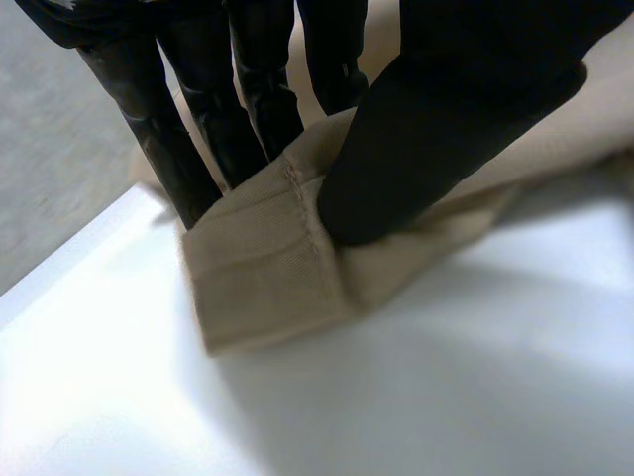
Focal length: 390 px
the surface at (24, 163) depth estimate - 0.436m
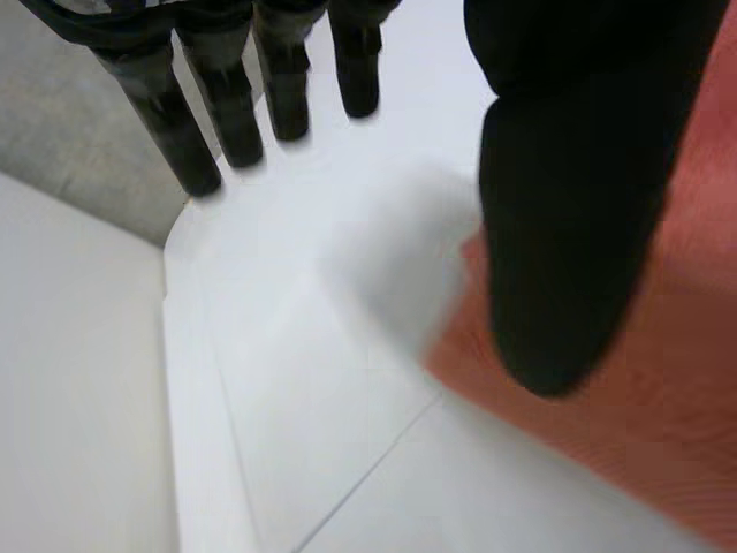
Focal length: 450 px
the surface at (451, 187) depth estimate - 0.248m
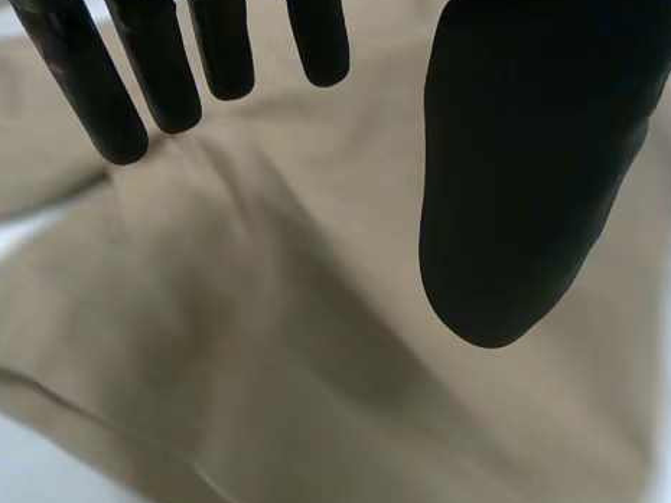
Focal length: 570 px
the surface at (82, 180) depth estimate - 0.344m
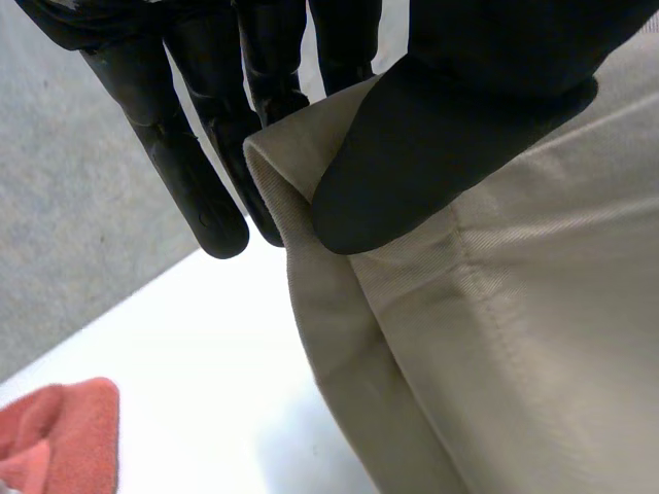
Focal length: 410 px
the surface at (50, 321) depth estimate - 0.622m
